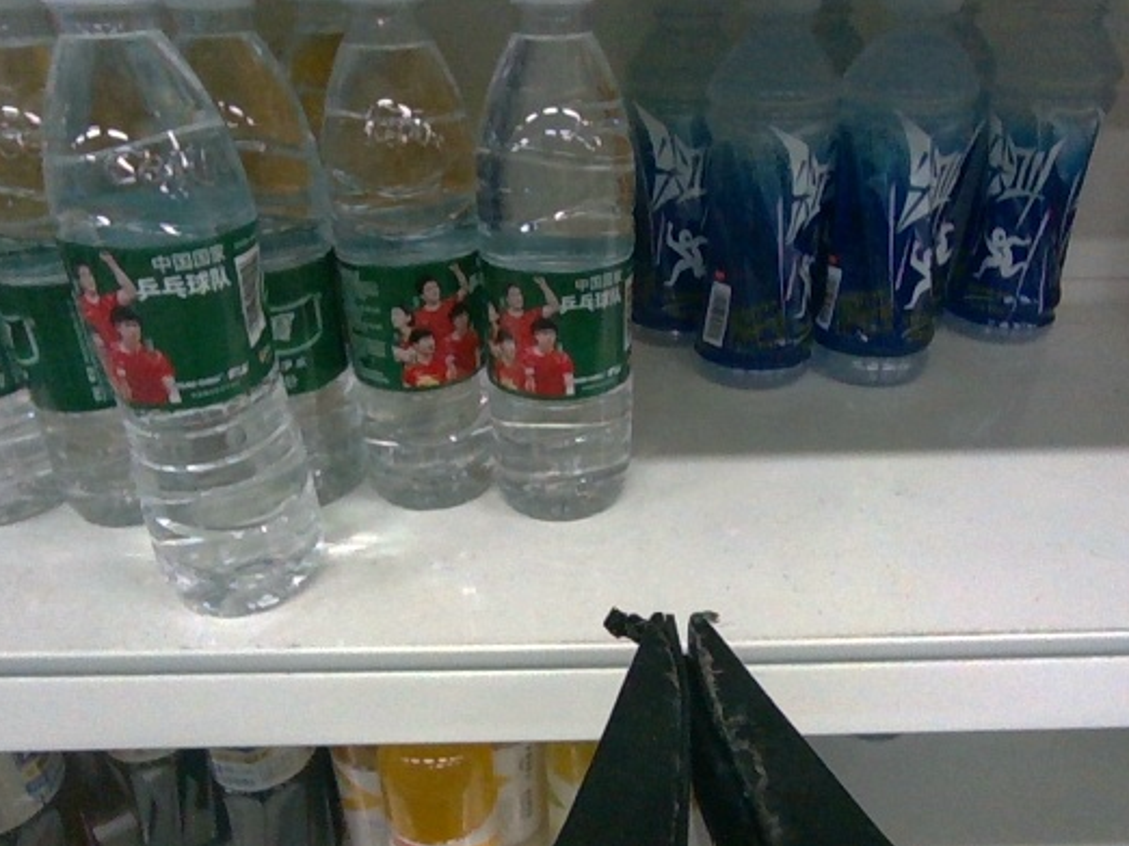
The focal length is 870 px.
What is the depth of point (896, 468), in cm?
42.3
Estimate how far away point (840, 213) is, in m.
0.47
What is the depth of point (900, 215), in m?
0.45
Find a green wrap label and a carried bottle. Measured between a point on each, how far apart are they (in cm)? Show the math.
Green wrap label: at (559, 325), depth ≈ 33.4 cm
Carried bottle: at (150, 200), depth ≈ 25.6 cm
Difference across the image ≈ 12.1 cm
Depth difference = 33.4 - 25.6 = 7.8 cm
Distance = sqrt(difference across the image^2 + depth difference^2) = sqrt(12.1^2 + 7.8^2) = 14.4 cm
